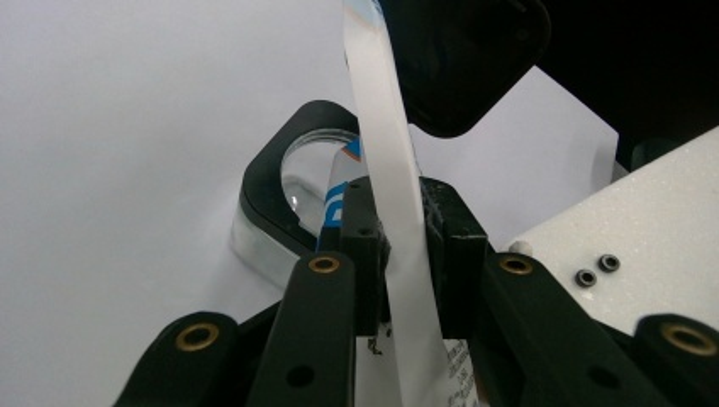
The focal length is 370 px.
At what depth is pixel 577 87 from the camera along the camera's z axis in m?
0.56

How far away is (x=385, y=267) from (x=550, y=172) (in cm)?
33.1

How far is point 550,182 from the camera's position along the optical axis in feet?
1.16

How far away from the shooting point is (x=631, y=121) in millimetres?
547

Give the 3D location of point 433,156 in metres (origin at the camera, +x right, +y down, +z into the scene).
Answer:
(0.062, -0.039, 0.310)

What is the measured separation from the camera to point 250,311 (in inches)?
8.23

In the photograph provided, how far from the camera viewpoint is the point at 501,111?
369 millimetres

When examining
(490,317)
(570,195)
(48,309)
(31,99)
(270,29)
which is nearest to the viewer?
(490,317)

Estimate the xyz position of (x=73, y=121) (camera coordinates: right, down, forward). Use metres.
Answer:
(-0.168, -0.048, 0.214)

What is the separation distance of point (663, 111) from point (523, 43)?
518mm

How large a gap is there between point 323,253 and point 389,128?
0.04 metres

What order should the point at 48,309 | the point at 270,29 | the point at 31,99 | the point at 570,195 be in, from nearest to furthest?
the point at 48,309 → the point at 31,99 → the point at 270,29 → the point at 570,195

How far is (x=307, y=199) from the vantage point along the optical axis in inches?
9.80

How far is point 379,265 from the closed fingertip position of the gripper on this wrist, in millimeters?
32

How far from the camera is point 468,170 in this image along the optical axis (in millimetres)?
319

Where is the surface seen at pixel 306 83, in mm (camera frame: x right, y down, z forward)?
(-42, -95, 290)

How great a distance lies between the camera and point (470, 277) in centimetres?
8.0

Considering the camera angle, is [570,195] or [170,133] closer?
[170,133]

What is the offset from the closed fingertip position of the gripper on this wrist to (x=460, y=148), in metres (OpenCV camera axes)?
(0.079, -0.051, 0.215)

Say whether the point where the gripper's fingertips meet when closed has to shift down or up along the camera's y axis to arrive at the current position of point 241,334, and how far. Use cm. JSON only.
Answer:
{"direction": "down", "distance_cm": 2.1}

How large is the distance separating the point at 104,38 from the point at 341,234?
0.26m

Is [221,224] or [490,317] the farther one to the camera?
[221,224]

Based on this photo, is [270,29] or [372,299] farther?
[270,29]

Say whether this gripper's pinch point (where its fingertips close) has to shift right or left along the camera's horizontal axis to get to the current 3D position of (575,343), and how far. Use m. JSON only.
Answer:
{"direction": "right", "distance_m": 0.022}

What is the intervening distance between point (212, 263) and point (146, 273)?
0.03 m

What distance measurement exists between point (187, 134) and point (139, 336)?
123mm

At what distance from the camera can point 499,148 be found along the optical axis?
34.6cm
